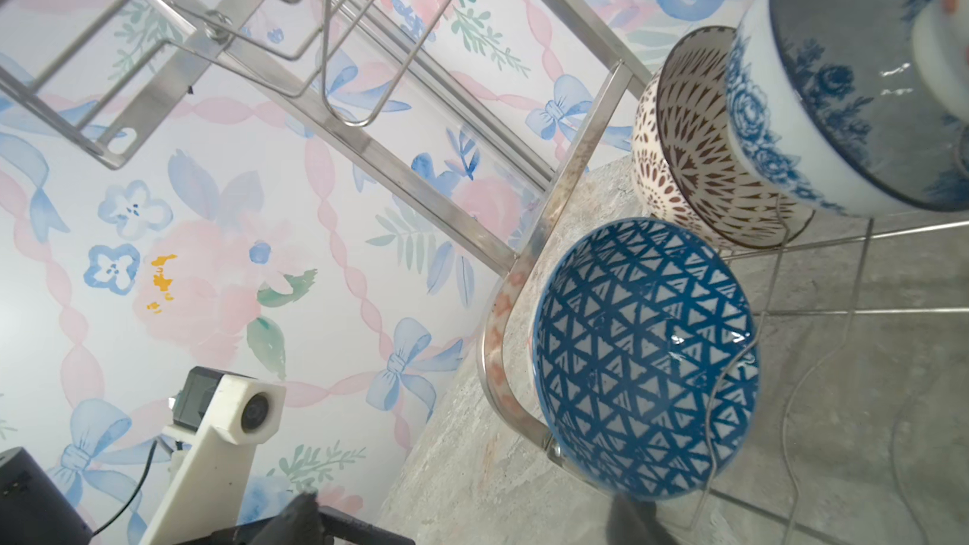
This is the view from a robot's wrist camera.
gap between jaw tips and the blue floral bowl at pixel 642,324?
The fingertips are 14.6 centimeters from the blue floral bowl at pixel 642,324.

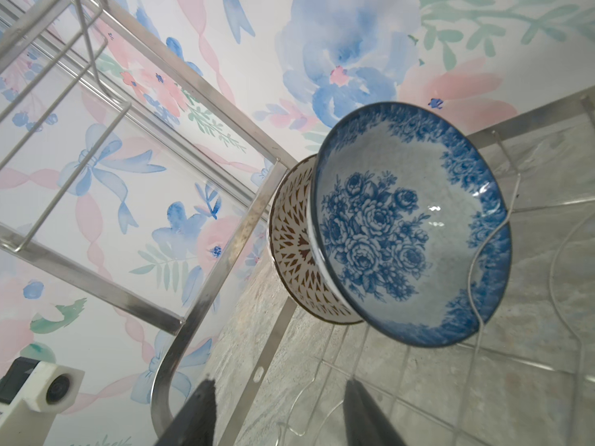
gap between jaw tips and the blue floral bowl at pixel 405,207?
The fingertips are 12.3 centimeters from the blue floral bowl at pixel 405,207.

